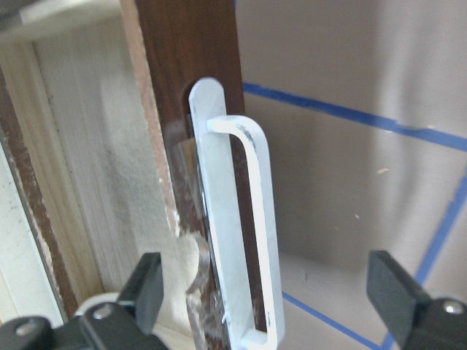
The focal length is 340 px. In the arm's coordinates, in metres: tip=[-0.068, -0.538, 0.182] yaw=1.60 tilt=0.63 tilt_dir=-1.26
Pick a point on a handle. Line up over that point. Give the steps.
Handle: pixel (241, 232)
Spot straight below the gripper: (375, 155)
Error right in the image ≈ -0.031 m
Error up in the image ≈ -0.010 m
Image right, in the arm's axes = (cos(yaw), sin(yaw)) = (cos(1.60), sin(1.60)) = (-0.029, 1.000)
Image up, in the arm's axes = (-sin(yaw), cos(yaw)) = (-1.000, -0.029)
Move = error right × image right + error up × image up = -0.031 × (-0.029, 1.000) + (-0.010) × (-1.000, -0.029) = (0.011, -0.031) m
Target = tip + move = (-0.068, -0.538) + (0.011, -0.031) = (-0.057, -0.569) m
Length of the move = √(0.011² + (-0.031)²) = 0.033 m
Lined up before moving (within 0.02 m)? 0.033 ≥ 0.02, so no
